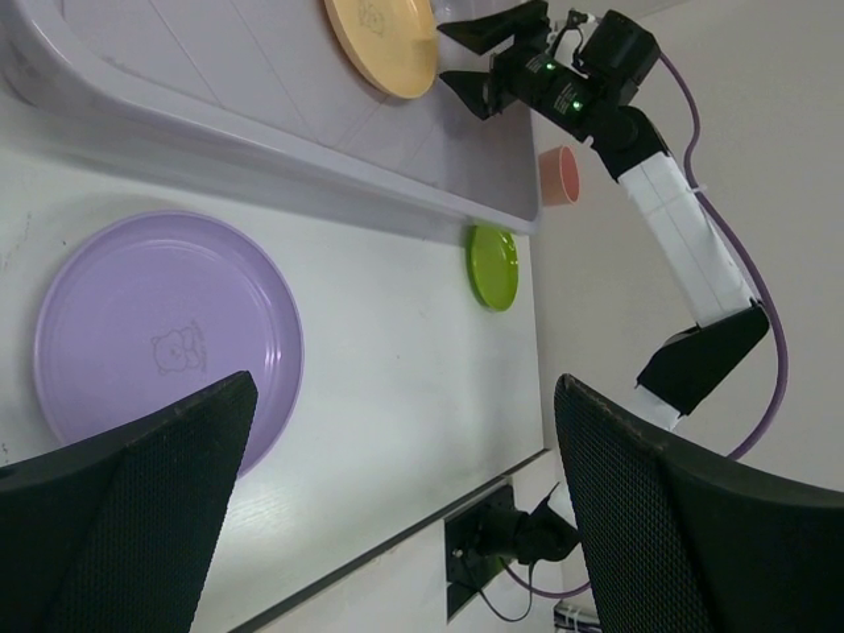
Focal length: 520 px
does the tool need to go right to center on the lilac plate at (165, 343)
Reply YES or NO.
Answer: NO
Camera-to-lilac plate at (165, 343) range? Roughly is fine.
Answer: 37 centimeters
